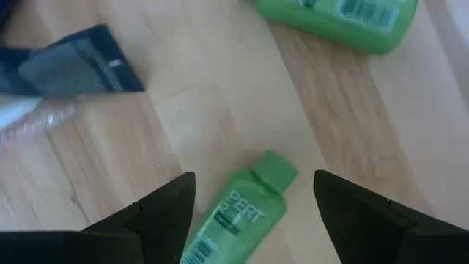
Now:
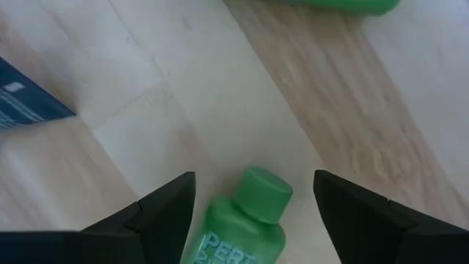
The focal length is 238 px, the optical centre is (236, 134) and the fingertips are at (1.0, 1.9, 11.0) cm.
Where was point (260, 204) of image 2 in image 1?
[273, 176]
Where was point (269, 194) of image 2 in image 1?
[281, 170]
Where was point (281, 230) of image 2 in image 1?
[284, 200]
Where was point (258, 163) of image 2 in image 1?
[275, 149]
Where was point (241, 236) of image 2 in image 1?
[256, 197]
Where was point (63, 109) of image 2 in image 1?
[136, 85]
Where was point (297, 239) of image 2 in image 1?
[297, 212]
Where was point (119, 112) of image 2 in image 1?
[177, 95]
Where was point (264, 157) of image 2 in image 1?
[280, 146]
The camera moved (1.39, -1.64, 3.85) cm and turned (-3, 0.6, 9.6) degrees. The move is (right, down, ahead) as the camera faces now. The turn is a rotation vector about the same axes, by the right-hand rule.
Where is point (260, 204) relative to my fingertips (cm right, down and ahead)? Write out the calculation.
Same point in image 1: (273, 176)
Lens distortion: small
With the camera's turn undone = (273, 176) rotated by (3, -0.6, -9.6) degrees = (276, 157)
Disparity in y = 157 - 204 = -47 px
Pixels from centre = 157 - 134 = 23 px
Depth = (focal length * move down - pixels from centre * move ahead) / disparity = (238 * (-1.64) - 23 * 3.85) / (-47) = (-390.32 - 88.55) / (-47) = -478.87 / (-47) = 10.2 cm
Right of the camera = (x - centre x) * depth / focal length = (260 - 236) * 10.2 / 238 = 1.0 cm
Down from the camera = (y - centre y) * depth / focal length = (204 - 134) * 10.2 / 238 = 3.0 cm
From the fingertips = (right, down, depth) - fingertips = (1.0, 3.0, 10.2) - (1.0, 1.9, 11.0) = (0.0, 1.1, -0.8) cm
Between the fingers? yes
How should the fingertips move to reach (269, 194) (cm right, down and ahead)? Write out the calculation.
Same point in image 1: (281, 170)
Lens distortion: small
With the camera's turn undone = (281, 170) rotated by (3, -0.6, -9.6) degrees = (282, 150)
Disparity in y = 150 - 194 = -44 px
Pixels from centre = 150 - 134 = 16 px
Depth = (focal length * move down - pixels from centre * move ahead) / disparity = (238 * (-1.64) - 16 * 3.85) / (-44) = (-390.32 - 61.6) / (-44) = -451.92 / (-44) = 10.3 cm
Right of the camera = (x - centre x) * depth / focal length = (269 - 236) * 10.3 / 238 = 1.4 cm
Down from the camera = (y - centre y) * depth / focal length = (194 - 134) * 10.3 / 238 = 2.6 cm
From the fingertips = (right, down, depth) - fingertips = (1.4, 2.6, 10.3) - (1.0, 1.9, 11.0) = (0.4, 0.7, -0.7) cm
Between the fingers? yes
